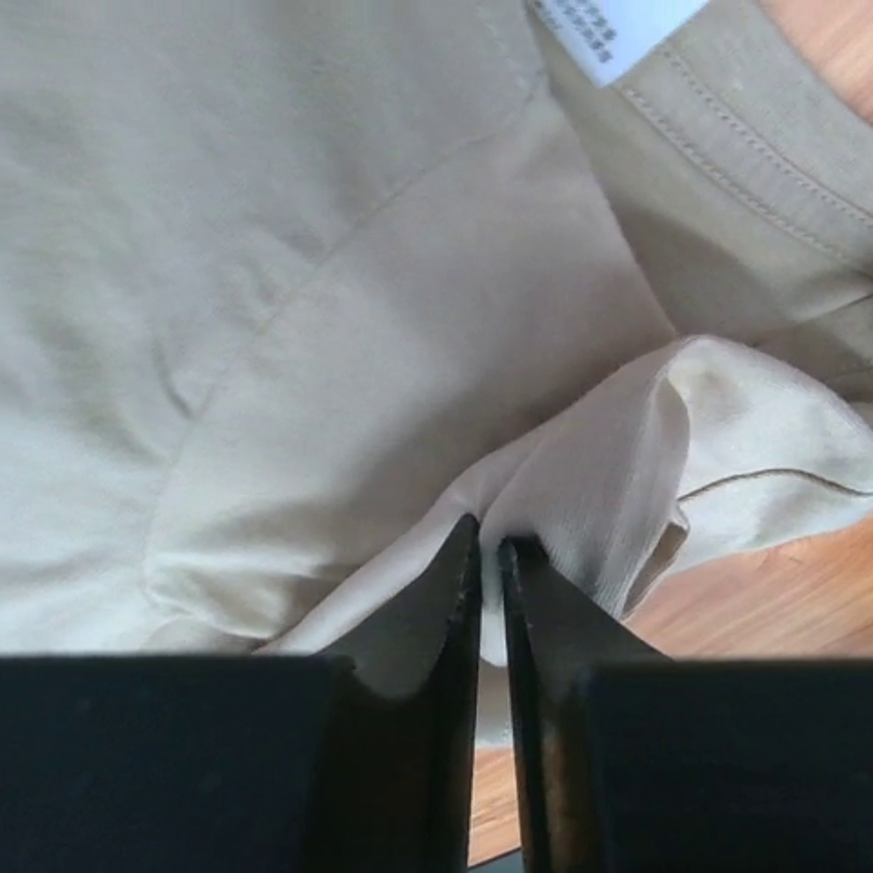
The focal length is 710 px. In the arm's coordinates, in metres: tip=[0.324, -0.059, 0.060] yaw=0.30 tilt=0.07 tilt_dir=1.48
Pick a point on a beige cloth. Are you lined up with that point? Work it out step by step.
Beige cloth: pixel (290, 291)
Spot straight below the gripper: (490, 482)
Error right in the picture ≈ -0.041 m
Error up in the picture ≈ 0.036 m
Picture right, in the arm's axes = (cos(yaw), sin(yaw)) = (cos(0.30), sin(0.30)) = (0.955, 0.296)
Picture up, in the arm's axes = (-sin(yaw), cos(yaw)) = (-0.296, 0.955)
Move = error right · picture right + error up · picture up = -0.041 · (0.955, 0.296) + 0.036 · (-0.296, 0.955) = (-0.050, 0.022) m
New position = tip + move = (0.324, -0.059) + (-0.050, 0.022) = (0.274, -0.037) m
Distance to move = √((-0.050)² + 0.022²) = 0.055 m
Lined up (within 0.02 m)? 0.055 ≥ 0.02, so no
